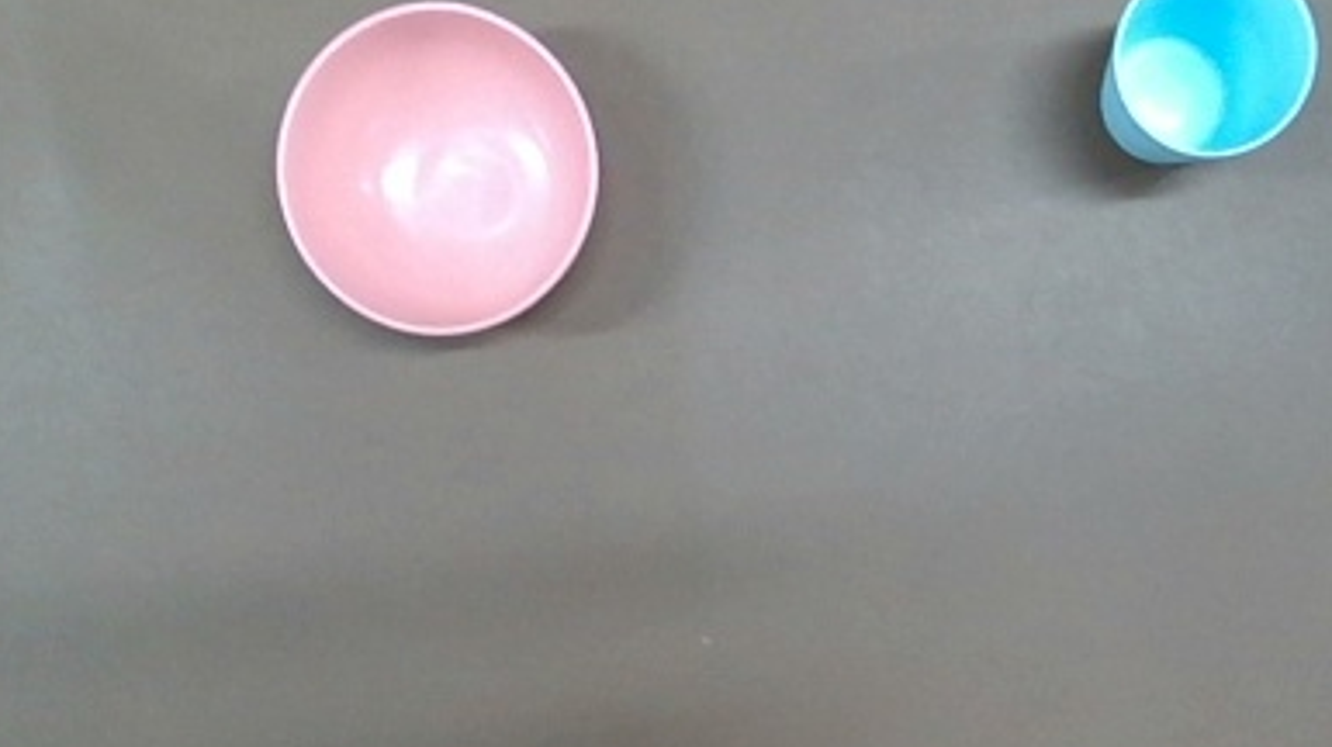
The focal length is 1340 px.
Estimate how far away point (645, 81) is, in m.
0.59
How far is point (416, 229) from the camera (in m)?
0.59
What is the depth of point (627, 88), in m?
0.59
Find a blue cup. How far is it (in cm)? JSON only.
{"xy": [1212, 57], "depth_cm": 57.1}
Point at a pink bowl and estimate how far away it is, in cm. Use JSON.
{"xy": [434, 136], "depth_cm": 58.6}
